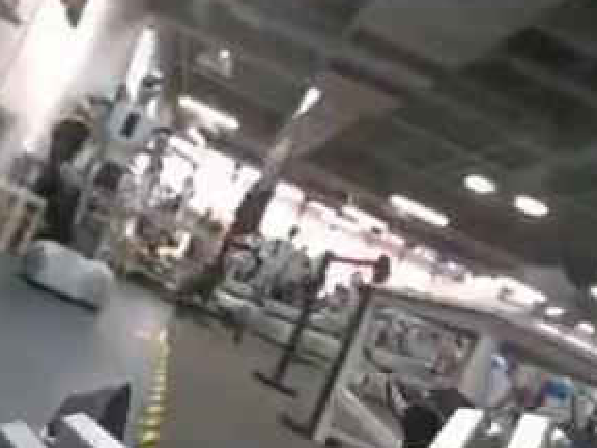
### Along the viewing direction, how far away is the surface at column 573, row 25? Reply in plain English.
The camera is separated from the surface at column 573, row 25 by 5.58 metres.

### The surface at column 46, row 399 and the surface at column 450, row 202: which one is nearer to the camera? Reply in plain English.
Comparing how far the surface at column 46, row 399 and the surface at column 450, row 202 are from the camera, the nearer is the surface at column 46, row 399.

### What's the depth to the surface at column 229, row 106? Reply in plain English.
Relative to the camera, the surface at column 229, row 106 sits at a depth of 8.73 metres.

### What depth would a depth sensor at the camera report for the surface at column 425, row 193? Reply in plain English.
The distance from the camera to the surface at column 425, row 193 is 8.75 metres.

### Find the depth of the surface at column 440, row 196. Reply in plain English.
The photo places the surface at column 440, row 196 at a depth of 8.77 metres.

